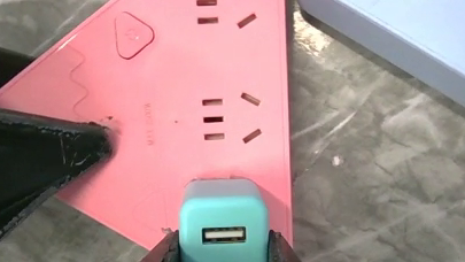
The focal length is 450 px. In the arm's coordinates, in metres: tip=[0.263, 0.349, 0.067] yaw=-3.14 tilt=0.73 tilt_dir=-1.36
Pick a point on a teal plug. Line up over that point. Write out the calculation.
Teal plug: at (224, 255)
Where the gripper would land: (225, 244)
Offset right in the picture ~ 0.004 m
Offset up in the picture ~ 0.002 m
Picture right, in the arm's axes = (cos(yaw), sin(yaw)) = (cos(-3.14), sin(-3.14)) = (-1.000, -0.002)
Picture up, in the arm's axes = (-sin(yaw), cos(yaw)) = (0.002, -1.000)
Move = offset right * picture right + offset up * picture up = 0.004 * (-1.000, -0.002) + 0.002 * (0.002, -1.000) = (-0.004, -0.002) m
New position = tip + move = (0.263, 0.349) + (-0.004, -0.002) = (0.259, 0.347) m
Distance to move = sqrt((-0.004)**2 + (-0.002)**2) = 0.004 m
Lined up to begin with (within 0.02 m)? 0.004 < 0.02, so yes
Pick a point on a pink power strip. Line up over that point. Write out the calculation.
Pink power strip: at (199, 64)
Where the gripper would land: (225, 244)
Offset right in the picture ~ -0.014 m
Offset up in the picture ~ 0.060 m
Picture right, in the arm's axes = (cos(yaw), sin(yaw)) = (cos(-3.14), sin(-3.14)) = (-1.000, -0.002)
Picture up, in the arm's axes = (-sin(yaw), cos(yaw)) = (0.002, -1.000)
Move = offset right * picture right + offset up * picture up = -0.014 * (-1.000, -0.002) + 0.060 * (0.002, -1.000) = (0.014, -0.060) m
New position = tip + move = (0.263, 0.349) + (0.014, -0.060) = (0.277, 0.289) m
Distance to move = sqrt(0.014**2 + (-0.060)**2) = 0.062 m
Lined up to begin with (within 0.02 m)? 0.062 >= 0.02, so no
